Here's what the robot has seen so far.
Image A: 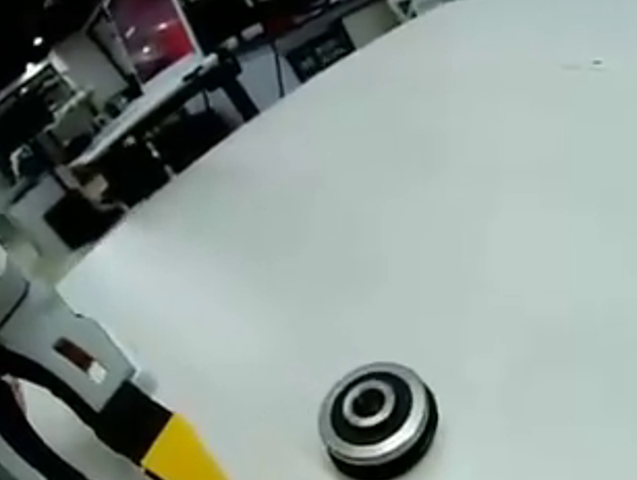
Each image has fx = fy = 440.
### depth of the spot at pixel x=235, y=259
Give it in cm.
Roughly 32.2 centimetres

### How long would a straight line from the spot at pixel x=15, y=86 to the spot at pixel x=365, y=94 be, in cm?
Roughly 435.4 centimetres

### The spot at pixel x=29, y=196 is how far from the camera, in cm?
Roughly 272.2 centimetres

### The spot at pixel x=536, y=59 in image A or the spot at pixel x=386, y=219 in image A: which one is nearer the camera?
The spot at pixel x=386, y=219 in image A

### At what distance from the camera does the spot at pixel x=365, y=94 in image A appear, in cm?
Roughly 52.5 centimetres

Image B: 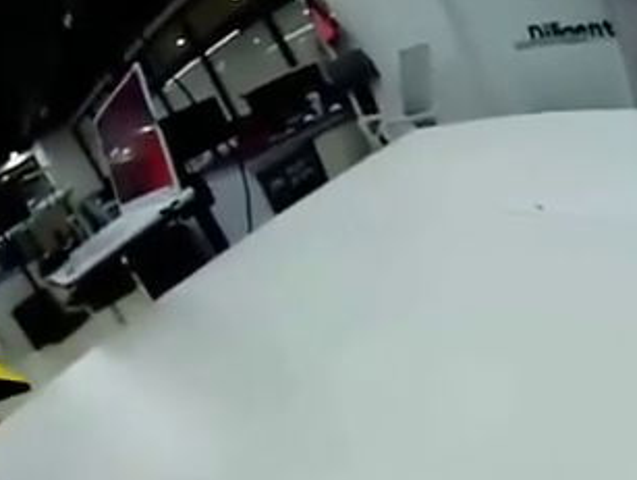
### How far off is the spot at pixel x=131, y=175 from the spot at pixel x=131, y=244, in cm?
Roughly 22.7 centimetres

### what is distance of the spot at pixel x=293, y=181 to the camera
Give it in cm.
Roughly 217.3 centimetres

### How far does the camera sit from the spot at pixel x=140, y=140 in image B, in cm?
Roughly 71.4 centimetres

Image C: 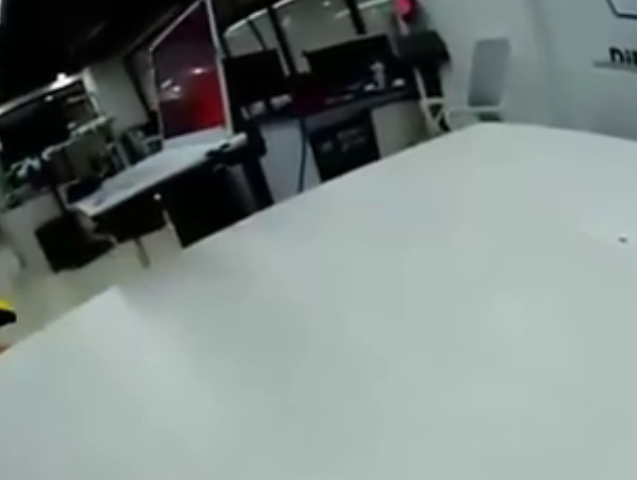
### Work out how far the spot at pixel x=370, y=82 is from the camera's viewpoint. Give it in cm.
Roughly 241.1 centimetres

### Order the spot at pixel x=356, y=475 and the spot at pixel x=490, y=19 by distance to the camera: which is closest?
The spot at pixel x=356, y=475

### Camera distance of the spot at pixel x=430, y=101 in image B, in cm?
Roughly 210.1 centimetres

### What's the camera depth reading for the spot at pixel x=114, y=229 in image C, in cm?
Roughly 285.7 centimetres

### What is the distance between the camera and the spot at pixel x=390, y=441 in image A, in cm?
Roughly 13.5 centimetres

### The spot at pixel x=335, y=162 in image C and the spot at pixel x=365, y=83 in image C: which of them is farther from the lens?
The spot at pixel x=365, y=83 in image C

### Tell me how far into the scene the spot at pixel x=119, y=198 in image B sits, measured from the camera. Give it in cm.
Roughly 87.9 centimetres

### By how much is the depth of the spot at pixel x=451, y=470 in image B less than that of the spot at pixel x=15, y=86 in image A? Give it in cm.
322.1 centimetres

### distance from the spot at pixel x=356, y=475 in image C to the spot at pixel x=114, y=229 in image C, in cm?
Roughly 302.4 centimetres

